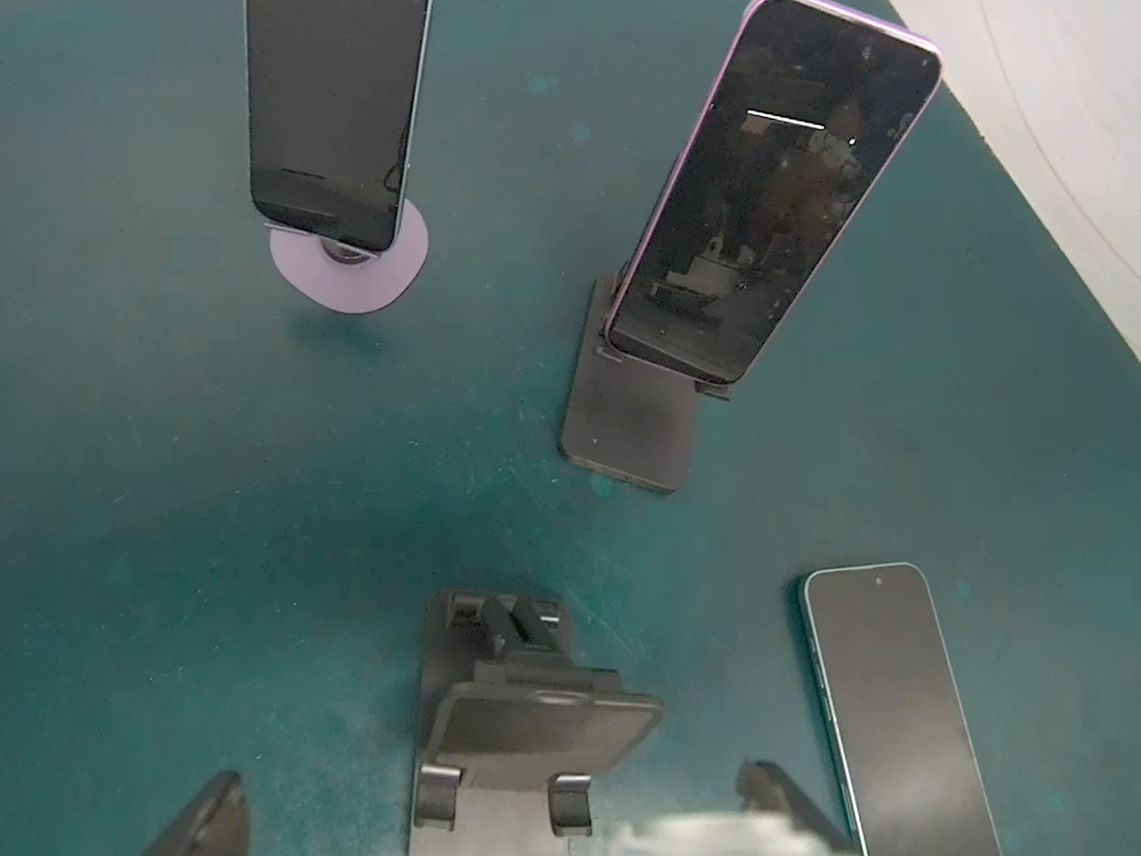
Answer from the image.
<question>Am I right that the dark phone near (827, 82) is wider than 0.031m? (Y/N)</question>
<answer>Y.</answer>
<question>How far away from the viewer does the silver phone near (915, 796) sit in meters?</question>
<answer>0.309</answer>
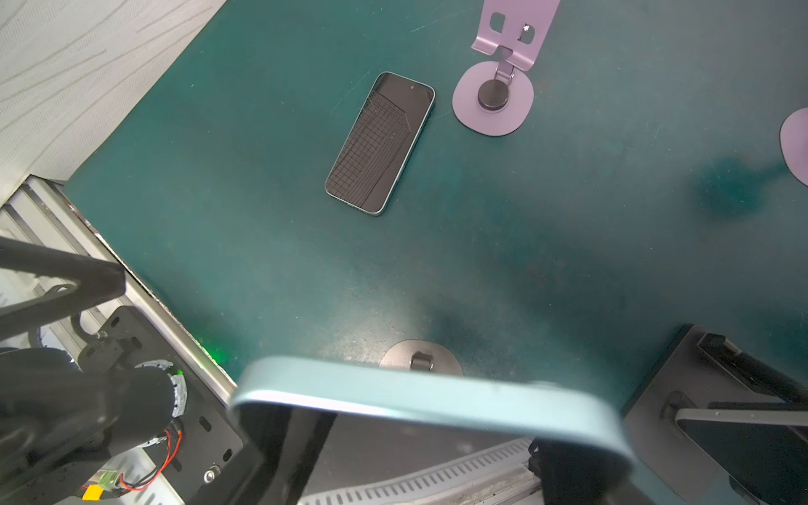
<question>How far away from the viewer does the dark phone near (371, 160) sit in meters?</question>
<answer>0.305</answer>
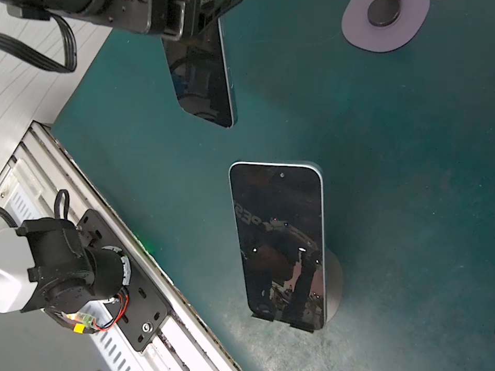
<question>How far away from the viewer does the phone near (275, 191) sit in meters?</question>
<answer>0.257</answer>
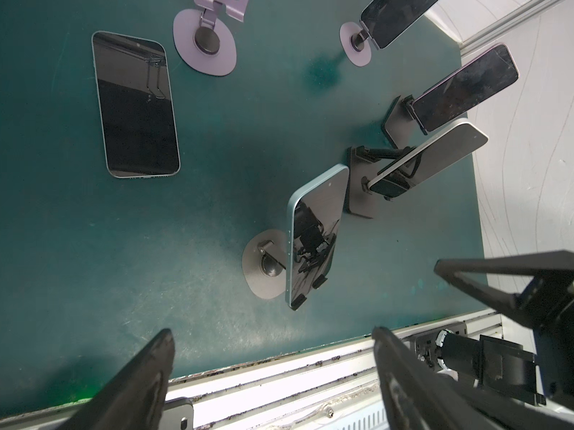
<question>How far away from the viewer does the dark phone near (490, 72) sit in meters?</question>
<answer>0.402</answer>
